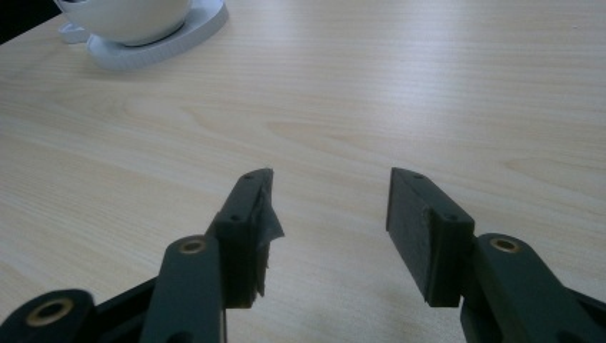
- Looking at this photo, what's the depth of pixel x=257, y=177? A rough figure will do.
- 10 centimetres
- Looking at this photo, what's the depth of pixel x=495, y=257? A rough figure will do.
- 6 centimetres
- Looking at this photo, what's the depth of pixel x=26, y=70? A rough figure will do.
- 38 centimetres
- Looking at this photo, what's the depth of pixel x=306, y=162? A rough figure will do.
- 19 centimetres
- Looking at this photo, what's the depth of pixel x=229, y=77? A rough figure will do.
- 28 centimetres
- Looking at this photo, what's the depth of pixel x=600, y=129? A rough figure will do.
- 17 centimetres
